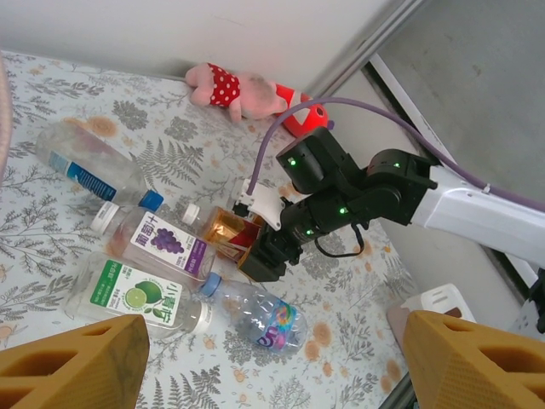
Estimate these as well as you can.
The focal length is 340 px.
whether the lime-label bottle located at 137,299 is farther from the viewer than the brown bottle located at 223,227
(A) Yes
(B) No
B
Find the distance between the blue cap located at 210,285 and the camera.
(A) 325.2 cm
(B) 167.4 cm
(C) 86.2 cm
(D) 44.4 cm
D
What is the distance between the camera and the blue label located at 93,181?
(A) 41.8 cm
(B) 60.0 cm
A
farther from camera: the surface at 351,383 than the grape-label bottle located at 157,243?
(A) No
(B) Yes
B
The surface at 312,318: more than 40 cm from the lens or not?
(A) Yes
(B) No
A
